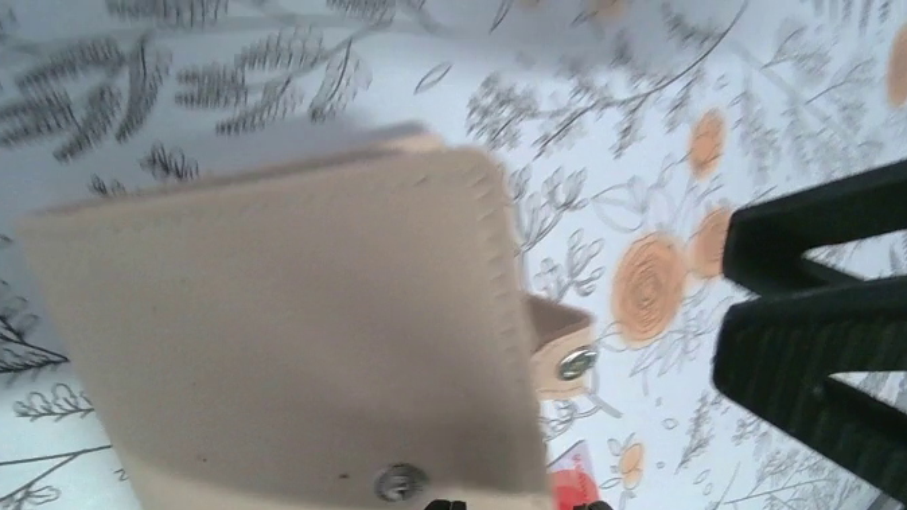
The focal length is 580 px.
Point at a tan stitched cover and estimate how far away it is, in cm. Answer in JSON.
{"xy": [304, 333], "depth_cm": 8.3}
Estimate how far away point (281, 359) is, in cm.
8.5
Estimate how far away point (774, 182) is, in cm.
24.2
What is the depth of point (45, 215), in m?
0.091
